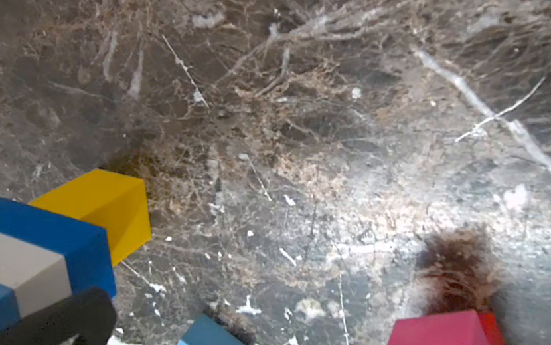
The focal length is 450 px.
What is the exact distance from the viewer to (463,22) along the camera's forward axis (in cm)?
13.9

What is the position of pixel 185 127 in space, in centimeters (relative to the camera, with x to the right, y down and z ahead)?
(-4.0, -2.0, 21.3)

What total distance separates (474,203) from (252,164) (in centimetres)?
9.5

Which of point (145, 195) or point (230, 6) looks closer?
point (230, 6)

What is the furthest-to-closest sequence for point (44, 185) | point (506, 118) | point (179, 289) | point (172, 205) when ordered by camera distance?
point (44, 185) → point (179, 289) → point (172, 205) → point (506, 118)

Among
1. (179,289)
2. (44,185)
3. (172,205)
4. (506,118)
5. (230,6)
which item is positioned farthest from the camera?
(44,185)

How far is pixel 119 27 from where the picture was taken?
21.0 cm

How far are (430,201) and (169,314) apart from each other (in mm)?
167

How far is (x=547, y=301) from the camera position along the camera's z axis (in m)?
0.161

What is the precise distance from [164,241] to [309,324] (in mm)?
86

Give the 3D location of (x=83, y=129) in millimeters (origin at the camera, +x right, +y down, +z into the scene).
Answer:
(-96, -22, 245)

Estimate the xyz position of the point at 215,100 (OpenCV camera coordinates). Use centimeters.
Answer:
(-2.5, -3.0, 19.9)

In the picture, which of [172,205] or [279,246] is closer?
[279,246]

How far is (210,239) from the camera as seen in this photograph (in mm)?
233

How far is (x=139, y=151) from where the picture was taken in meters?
0.233

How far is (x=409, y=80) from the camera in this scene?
0.155 metres

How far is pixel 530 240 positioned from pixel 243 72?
127 millimetres

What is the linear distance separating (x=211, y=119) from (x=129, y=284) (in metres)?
0.121

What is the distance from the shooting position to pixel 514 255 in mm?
160

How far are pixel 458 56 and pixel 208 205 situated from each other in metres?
0.133

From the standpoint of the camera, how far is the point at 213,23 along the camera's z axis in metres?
0.185

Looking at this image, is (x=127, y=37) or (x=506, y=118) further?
(x=127, y=37)

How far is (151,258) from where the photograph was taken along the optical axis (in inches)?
10.17
